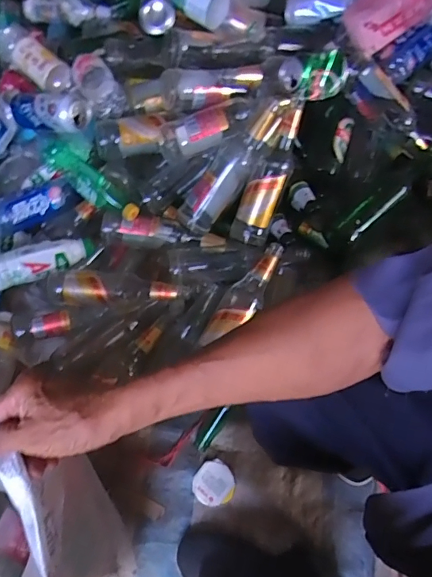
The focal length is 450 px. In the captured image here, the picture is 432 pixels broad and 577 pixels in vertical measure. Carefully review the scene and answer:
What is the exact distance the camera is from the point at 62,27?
1074 millimetres

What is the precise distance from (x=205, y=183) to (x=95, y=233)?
0.29 m

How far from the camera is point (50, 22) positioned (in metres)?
1.07

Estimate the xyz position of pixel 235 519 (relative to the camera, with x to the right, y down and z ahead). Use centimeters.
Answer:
(3.1, 38.3, 74.6)

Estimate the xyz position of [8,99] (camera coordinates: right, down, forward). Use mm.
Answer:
(-412, -372, 861)

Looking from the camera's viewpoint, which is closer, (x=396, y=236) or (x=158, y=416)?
(x=158, y=416)

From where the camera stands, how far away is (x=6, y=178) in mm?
903

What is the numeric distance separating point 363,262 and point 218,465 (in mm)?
480

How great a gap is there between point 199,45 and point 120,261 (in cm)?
43.6

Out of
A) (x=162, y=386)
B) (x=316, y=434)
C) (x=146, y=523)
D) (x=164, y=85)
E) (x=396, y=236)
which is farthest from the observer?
(x=396, y=236)

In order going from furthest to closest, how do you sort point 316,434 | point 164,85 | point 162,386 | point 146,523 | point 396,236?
1. point 396,236
2. point 164,85
3. point 146,523
4. point 316,434
5. point 162,386

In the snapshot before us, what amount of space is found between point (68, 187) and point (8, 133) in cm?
18.7

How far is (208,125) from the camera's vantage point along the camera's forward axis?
761 millimetres

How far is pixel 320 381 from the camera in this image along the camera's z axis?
0.36m

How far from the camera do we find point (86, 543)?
54.3cm

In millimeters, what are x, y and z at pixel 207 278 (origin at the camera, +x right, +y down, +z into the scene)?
(-18, -19, 845)

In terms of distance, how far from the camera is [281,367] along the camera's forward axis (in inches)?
14.13

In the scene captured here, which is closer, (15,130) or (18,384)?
(18,384)

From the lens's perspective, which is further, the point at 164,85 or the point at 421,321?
the point at 164,85

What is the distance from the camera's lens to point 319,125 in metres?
0.97

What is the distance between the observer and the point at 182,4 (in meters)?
0.82

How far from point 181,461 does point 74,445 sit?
1.508 ft

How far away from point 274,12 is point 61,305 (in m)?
0.71
